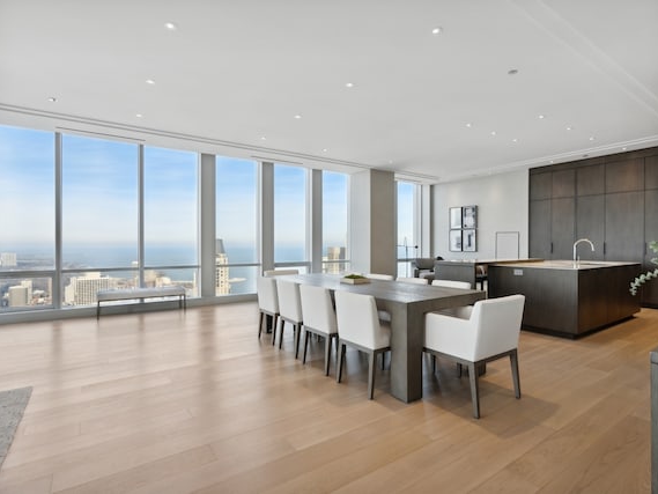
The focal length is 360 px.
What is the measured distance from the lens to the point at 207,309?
670cm

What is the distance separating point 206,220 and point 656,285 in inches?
329

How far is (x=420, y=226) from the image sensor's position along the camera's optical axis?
10.9m

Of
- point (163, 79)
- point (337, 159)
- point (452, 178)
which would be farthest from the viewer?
point (452, 178)

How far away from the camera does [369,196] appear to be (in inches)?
336

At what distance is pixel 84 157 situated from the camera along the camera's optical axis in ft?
20.2

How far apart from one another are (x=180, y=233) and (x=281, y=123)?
10.4 ft

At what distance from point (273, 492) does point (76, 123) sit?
5.59 m

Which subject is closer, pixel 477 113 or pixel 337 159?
pixel 477 113

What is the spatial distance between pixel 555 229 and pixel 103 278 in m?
9.00

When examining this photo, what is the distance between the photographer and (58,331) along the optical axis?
5.02 meters

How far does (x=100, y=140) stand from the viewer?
6318 millimetres

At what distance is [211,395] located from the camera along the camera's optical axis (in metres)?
2.89

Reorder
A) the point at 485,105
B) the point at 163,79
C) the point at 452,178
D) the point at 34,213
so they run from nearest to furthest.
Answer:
the point at 163,79 < the point at 485,105 < the point at 34,213 < the point at 452,178

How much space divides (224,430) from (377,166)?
22.7 feet

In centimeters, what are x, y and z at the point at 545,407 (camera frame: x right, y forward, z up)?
(156, 262, -116)

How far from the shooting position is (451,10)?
2.72 meters

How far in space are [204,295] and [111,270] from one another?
65.8 inches

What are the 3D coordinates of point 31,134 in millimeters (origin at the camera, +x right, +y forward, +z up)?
(-4685, 5771, 1769)

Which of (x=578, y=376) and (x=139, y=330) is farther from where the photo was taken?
(x=139, y=330)

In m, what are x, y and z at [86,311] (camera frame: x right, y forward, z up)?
(-4.02, 6.05, -1.07)

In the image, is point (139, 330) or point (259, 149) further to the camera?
point (259, 149)

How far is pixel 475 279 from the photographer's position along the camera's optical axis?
553 centimetres
